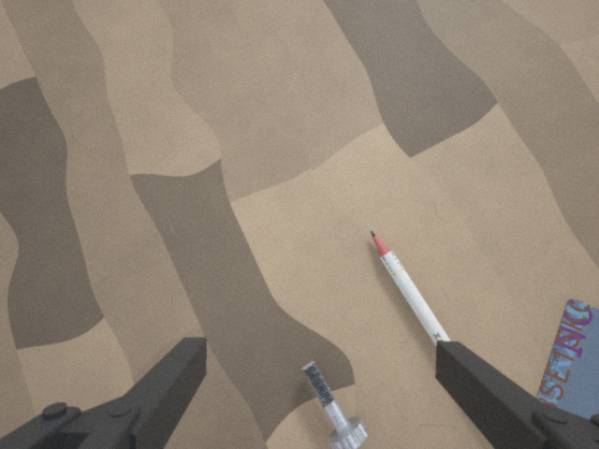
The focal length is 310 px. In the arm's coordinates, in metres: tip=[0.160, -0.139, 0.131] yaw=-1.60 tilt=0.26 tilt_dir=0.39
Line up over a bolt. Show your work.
Bolt: at (345, 429)
Where the gripper would land: (324, 336)
Gap right in the picture ~ 0.011 m
Gap up in the picture ~ -0.041 m
Picture right, in the arm's axes = (cos(yaw), sin(yaw)) = (cos(-1.60), sin(-1.60)) = (-0.029, -1.000)
Picture up, in the arm's axes = (-sin(yaw), cos(yaw)) = (1.000, -0.029)
Move = gap right * picture right + gap up * picture up = 0.011 * (-0.029, -1.000) + (-0.041) * (1.000, -0.029) = (-0.041, -0.010) m
Target = tip + move = (0.160, -0.139) + (-0.041, -0.010) = (0.119, -0.149) m
Length of the move = sqrt((-0.041)**2 + (-0.010)**2) = 0.042 m
Lined up before moving (within 0.02 m)? 0.042 >= 0.02, so no
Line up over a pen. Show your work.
Pen: at (410, 292)
Where the gripper would land: (324, 336)
Gap right in the picture ~ 0.046 m
Gap up in the picture ~ 0.025 m
Picture right, in the arm's axes = (cos(yaw), sin(yaw)) = (cos(-1.60), sin(-1.60)) = (-0.029, -1.000)
Picture up, in the arm's axes = (-sin(yaw), cos(yaw)) = (1.000, -0.029)
Move = gap right * picture right + gap up * picture up = 0.046 * (-0.029, -1.000) + 0.025 * (1.000, -0.029) = (0.024, -0.047) m
Target = tip + move = (0.160, -0.139) + (0.024, -0.047) = (0.184, -0.186) m
Length of the move = sqrt(0.024**2 + (-0.047)**2) = 0.053 m
Lined up before moving (within 0.02 m)? 0.053 >= 0.02, so no
